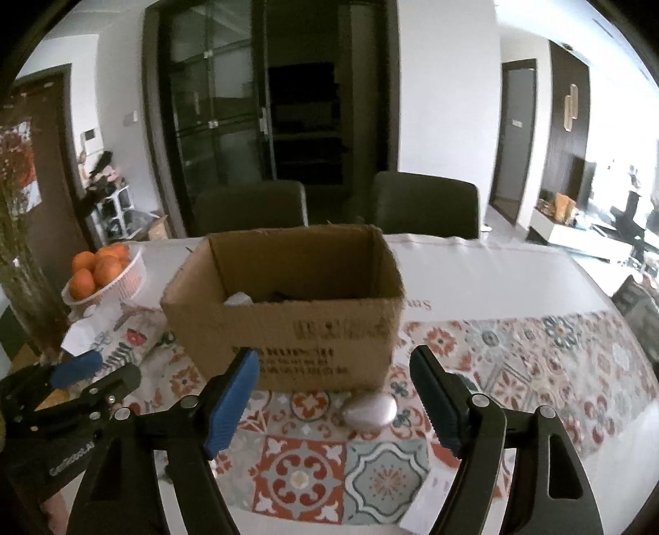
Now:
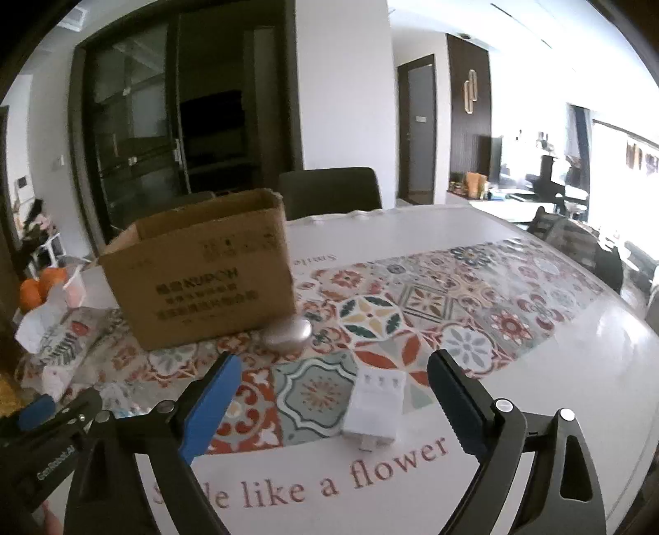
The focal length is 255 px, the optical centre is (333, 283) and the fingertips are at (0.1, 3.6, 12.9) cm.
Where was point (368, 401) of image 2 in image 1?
[429, 505]
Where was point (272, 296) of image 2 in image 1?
[364, 374]
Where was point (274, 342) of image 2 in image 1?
[355, 418]
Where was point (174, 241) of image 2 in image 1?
[261, 313]
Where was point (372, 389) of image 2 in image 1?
[436, 494]
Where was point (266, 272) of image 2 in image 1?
[365, 356]
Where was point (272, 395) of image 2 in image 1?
[342, 474]
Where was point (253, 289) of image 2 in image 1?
[345, 367]
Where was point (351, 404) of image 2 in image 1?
[413, 505]
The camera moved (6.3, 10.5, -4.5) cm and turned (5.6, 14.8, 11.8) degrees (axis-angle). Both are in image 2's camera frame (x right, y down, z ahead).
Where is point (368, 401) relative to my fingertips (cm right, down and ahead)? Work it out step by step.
Match in image 1: (429, 505)
Lens distortion: too large to triangulate
Depth ~ 21.1 cm
Right of the camera ~ 3.1 cm
Down from the camera ~ 10.7 cm
Offset = (right, down, depth) - fingertips = (3.1, 10.7, 21.1) - (0.1, 3.6, 12.9) = (3.0, 7.1, 8.2) cm
Between the fingers? no
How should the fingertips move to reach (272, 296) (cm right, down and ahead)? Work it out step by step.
Match in image 1: (364, 374)
Lens distortion: small
Corrected for the turn = (364, 374) rotated by (-5.6, -14.8, -11.8) degrees = (319, 401)
Disparity in y = 401 - 296 = 105 px
Pixels from centre = 401 - 283 = 118 px
Depth = (focal length * move down - pixels from centre * move ahead) / disparity = (255 * 10.5 - 118 * (-4.5)) / 105 = (2677.5 - (-531)) / 105 = 3208.5 / 105 = 30.6 cm
Right of the camera ~ -7.4 cm
Down from the camera ~ 1.7 cm
Offset = (right, down, depth) - fingertips = (-7.4, 1.7, 30.6) - (0.1, 3.6, 12.9) = (-7.5, -1.9, 17.7) cm
Between the fingers? no
